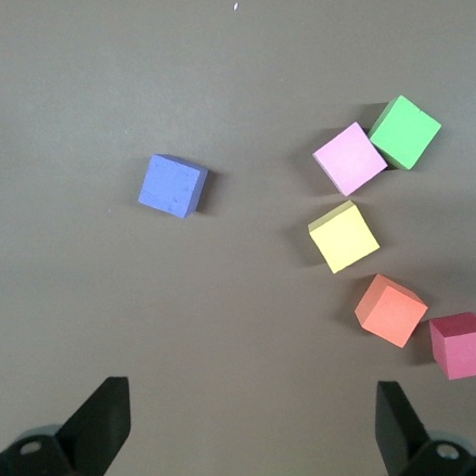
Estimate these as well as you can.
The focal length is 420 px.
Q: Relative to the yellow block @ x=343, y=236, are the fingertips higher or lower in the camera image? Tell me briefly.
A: The fingertips are lower in the camera image.
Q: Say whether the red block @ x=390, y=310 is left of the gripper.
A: no
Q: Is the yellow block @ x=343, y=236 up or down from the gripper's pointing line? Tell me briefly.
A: Move the gripper up.
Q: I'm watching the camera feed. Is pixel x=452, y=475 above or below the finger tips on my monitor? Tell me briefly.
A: Pixel x=452, y=475 appears below the finger tips in the frame.
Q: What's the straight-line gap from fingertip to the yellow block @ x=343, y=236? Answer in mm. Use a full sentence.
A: The distance separating the yellow block @ x=343, y=236 from the fingertips is 355 millimetres.
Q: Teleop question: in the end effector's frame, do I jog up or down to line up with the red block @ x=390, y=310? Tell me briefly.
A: It's down.
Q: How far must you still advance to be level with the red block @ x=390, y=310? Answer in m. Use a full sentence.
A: The approach-axis offset between the TCP and the red block @ x=390, y=310 is 0.352 metres.
